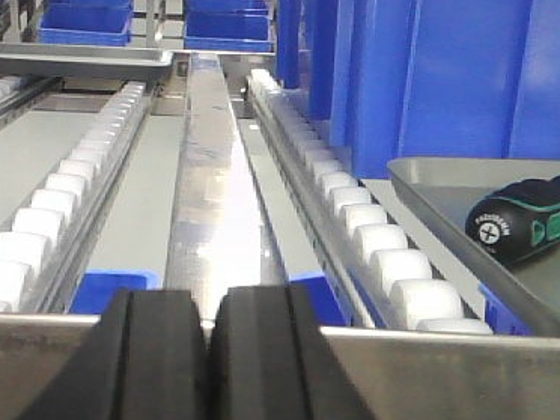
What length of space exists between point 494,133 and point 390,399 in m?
0.302

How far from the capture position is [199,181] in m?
0.359

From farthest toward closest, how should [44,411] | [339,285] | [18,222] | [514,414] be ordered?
[339,285]
[18,222]
[514,414]
[44,411]

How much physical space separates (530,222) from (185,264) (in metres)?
0.135

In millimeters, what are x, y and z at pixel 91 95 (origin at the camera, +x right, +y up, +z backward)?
(-249, 151, -953)

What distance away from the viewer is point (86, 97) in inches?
36.97

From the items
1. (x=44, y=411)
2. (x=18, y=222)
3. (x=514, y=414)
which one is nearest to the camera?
(x=44, y=411)

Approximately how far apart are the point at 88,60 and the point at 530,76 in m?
0.591

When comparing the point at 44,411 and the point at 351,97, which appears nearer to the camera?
the point at 44,411

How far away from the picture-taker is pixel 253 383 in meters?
0.086

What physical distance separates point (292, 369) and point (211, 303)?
0.165 m

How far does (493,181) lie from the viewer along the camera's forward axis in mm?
450

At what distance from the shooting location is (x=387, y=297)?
12.60 inches

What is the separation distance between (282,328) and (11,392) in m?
0.108

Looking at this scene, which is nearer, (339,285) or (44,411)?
(44,411)

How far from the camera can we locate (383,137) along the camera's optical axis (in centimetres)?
45.3

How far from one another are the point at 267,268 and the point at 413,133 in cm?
20.6

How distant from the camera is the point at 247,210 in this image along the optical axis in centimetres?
32.8

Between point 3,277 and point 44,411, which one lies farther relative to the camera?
point 3,277

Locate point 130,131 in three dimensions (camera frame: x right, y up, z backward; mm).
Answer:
(-127, 66, -618)

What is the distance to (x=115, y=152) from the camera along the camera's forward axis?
0.537 m

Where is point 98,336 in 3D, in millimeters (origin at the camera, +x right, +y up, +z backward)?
(-23, -16, -96)

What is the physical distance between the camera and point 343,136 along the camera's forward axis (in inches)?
19.33
